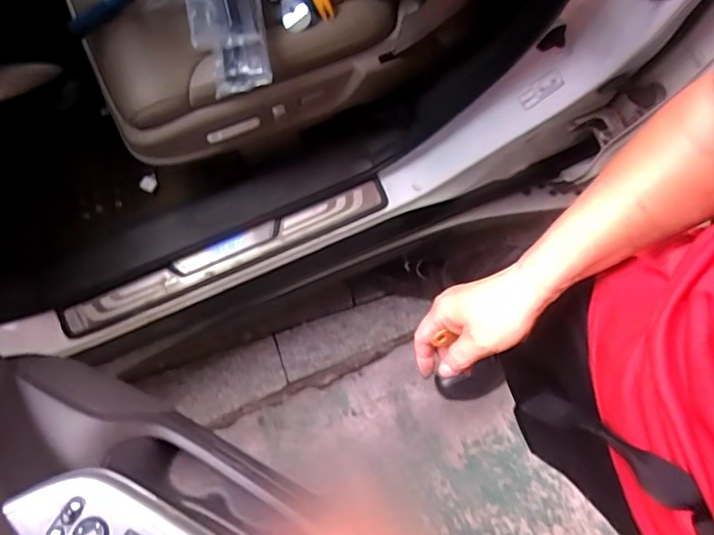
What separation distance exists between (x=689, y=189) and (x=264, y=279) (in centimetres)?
73.4

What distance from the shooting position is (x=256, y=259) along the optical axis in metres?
1.008

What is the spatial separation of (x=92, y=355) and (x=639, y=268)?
878 mm

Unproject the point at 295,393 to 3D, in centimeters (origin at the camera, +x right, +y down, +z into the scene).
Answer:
(-14.7, 29.6, 137.8)

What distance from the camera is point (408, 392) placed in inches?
54.01

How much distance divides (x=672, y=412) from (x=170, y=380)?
1.186 m

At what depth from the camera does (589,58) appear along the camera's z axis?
727 millimetres

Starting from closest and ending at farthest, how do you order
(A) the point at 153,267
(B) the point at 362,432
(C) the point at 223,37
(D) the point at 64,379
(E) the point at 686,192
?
(E) the point at 686,192
(C) the point at 223,37
(D) the point at 64,379
(A) the point at 153,267
(B) the point at 362,432

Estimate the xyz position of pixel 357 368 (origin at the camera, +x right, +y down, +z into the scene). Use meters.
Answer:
(0.000, 0.238, 1.396)

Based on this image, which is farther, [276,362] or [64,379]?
[276,362]

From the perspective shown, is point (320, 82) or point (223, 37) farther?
point (320, 82)

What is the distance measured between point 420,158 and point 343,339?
0.576 metres

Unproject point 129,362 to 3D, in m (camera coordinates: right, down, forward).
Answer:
(-0.426, 0.176, 1.077)

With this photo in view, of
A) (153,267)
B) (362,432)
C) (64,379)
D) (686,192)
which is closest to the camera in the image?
(686,192)

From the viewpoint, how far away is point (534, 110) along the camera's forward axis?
82.4cm

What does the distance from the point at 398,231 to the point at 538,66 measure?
1.513 ft

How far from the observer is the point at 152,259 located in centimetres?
96.4

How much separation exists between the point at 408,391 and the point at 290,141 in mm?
666

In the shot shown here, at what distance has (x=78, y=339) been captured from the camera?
3.207 ft

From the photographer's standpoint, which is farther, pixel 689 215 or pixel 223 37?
pixel 223 37

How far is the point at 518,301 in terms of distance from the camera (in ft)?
1.634

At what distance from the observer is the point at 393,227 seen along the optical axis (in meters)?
1.134

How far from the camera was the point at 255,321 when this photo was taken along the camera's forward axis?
1.231 metres
